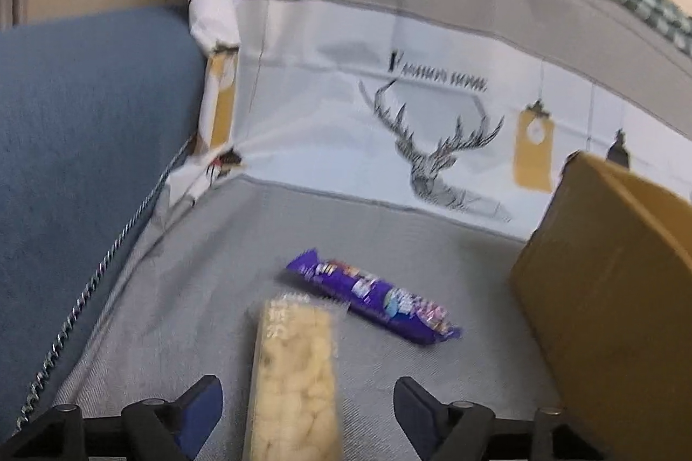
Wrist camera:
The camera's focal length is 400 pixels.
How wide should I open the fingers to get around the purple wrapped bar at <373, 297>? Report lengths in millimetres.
Roughly 27 mm.

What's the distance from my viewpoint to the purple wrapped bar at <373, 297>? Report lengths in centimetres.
It's roughly 24.8 cm from the lens.

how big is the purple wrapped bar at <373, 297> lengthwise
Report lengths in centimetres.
Somewhere around 12.0 cm.

